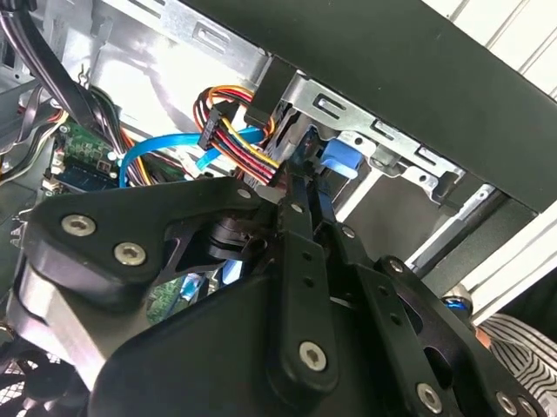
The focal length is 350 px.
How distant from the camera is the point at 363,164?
0.524ft

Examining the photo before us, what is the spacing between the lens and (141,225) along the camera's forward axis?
79 millimetres

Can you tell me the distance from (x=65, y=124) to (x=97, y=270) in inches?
10.86

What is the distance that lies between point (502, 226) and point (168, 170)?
218 millimetres

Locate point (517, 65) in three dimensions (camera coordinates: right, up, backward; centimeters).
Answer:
(19.8, 11.7, -28.1)

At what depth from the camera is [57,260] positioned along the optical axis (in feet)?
0.213

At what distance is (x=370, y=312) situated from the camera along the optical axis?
0.084m

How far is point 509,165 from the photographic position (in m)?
0.134

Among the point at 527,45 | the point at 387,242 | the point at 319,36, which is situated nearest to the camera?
the point at 319,36

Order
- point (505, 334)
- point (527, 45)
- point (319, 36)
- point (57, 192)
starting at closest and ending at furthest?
point (319, 36), point (527, 45), point (57, 192), point (505, 334)

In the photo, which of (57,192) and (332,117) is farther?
(57,192)

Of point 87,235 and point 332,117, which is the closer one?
point 87,235

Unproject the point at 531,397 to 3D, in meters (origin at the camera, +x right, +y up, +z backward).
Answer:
(0.062, -0.046, -0.083)

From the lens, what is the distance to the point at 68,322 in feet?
0.217

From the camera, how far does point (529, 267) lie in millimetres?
402

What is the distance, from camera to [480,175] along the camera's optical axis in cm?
13.7

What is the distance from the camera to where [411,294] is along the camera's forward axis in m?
0.107

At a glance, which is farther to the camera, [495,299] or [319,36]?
[495,299]

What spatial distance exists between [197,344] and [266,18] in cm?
9.5

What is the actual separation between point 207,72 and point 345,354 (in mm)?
259

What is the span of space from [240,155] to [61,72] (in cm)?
9.6

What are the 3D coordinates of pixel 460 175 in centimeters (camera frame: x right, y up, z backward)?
(7.7, 1.3, -14.4)

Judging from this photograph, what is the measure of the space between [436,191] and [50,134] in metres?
0.294
